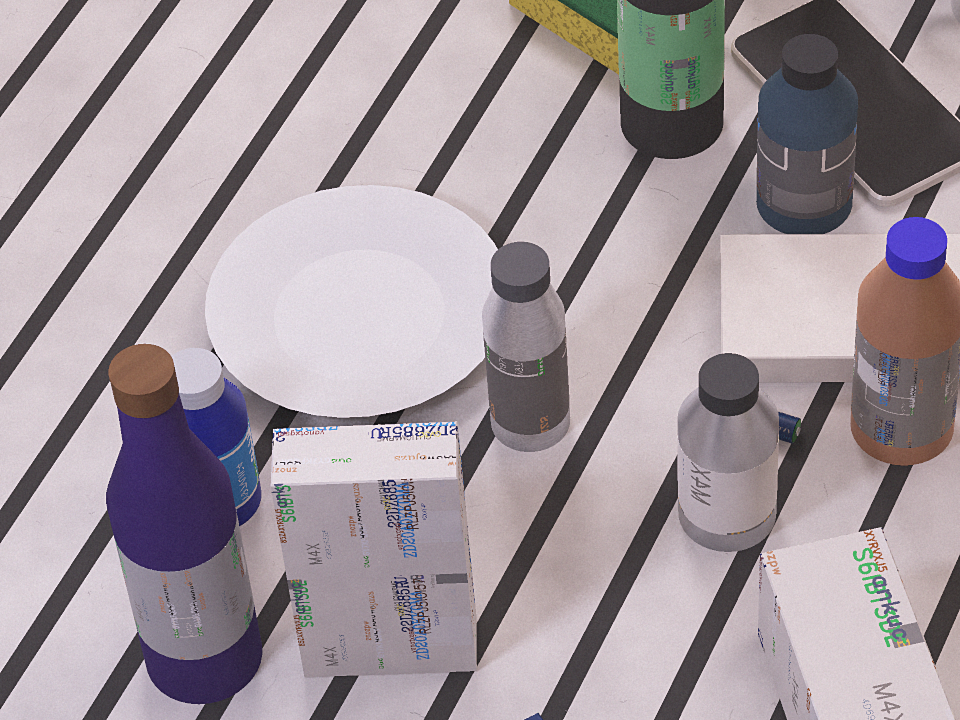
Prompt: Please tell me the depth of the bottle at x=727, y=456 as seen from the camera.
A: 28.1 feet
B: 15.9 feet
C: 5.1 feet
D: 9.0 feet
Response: C

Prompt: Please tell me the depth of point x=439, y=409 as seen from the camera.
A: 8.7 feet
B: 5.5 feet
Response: B

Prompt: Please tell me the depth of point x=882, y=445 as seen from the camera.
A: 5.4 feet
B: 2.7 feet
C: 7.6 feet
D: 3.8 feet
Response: A

